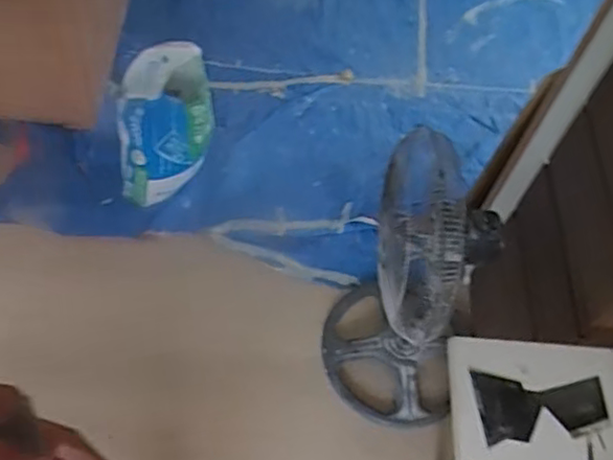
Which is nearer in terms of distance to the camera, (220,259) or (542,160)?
(542,160)

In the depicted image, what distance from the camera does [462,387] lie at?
121.5 cm

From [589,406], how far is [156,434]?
1249mm

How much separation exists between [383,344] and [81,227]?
1122 mm

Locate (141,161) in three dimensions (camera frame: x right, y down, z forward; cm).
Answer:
(-53.5, -22.2, 212.3)

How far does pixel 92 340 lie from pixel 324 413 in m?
0.76

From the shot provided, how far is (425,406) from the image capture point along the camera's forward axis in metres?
1.95

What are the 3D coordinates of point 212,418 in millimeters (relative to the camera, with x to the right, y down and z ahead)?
(-282, 568, 1968)

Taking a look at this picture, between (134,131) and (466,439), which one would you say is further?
(134,131)

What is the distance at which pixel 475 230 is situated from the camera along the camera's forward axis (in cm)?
140.1

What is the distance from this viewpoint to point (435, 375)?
198.2 centimetres

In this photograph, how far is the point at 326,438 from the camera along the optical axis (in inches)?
75.89

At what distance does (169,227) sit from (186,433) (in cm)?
73.0

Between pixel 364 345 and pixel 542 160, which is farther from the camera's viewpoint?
pixel 364 345

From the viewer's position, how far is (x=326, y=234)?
2210mm

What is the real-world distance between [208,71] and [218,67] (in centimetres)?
4.3

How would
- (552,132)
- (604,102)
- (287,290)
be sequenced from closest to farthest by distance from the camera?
(604,102) → (552,132) → (287,290)

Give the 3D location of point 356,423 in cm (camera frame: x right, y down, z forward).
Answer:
(14.8, 57.6, 194.2)

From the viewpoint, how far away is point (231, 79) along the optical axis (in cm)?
259.3

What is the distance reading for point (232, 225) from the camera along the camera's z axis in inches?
86.61

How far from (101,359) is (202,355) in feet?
1.02

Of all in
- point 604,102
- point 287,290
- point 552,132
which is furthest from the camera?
point 287,290

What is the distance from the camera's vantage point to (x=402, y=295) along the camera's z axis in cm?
146.2
